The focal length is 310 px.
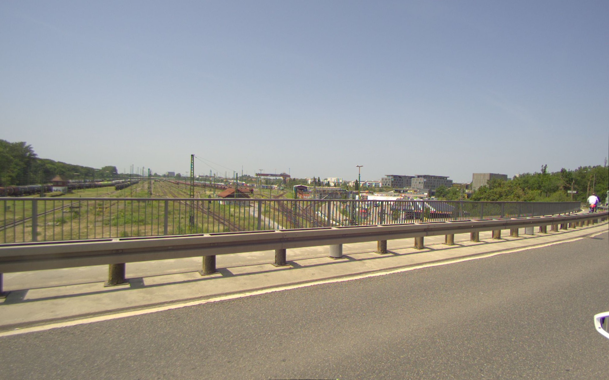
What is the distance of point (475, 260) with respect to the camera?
713 centimetres

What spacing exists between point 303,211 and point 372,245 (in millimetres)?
2345

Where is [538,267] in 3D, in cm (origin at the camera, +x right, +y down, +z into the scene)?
(483, 150, 652)

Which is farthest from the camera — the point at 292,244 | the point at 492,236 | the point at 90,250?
the point at 90,250

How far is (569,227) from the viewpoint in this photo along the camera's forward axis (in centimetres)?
1384

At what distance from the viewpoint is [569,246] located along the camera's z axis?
944 centimetres

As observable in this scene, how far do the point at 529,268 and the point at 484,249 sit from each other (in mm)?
1909

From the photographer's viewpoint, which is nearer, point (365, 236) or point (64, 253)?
point (365, 236)

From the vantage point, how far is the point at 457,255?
7492mm

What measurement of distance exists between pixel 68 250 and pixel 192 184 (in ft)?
73.9

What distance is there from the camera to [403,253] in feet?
23.6

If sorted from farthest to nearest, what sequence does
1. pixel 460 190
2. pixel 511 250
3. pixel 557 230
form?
pixel 460 190 → pixel 557 230 → pixel 511 250

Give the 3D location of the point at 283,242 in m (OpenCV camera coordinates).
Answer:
(-0.41, 0.86, 5.53)

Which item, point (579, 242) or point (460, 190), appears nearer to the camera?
point (579, 242)

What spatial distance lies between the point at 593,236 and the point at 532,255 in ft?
22.2

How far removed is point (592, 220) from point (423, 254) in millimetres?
17786

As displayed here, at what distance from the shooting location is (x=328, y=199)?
9.69 m

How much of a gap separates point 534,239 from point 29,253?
49.7 meters

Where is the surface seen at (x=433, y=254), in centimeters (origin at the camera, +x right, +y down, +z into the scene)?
(296, 140, 730)

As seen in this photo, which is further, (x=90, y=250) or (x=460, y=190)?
(x=90, y=250)

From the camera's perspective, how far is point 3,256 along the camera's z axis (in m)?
36.1

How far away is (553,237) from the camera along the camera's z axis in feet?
36.5

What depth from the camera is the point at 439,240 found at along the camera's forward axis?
8803mm
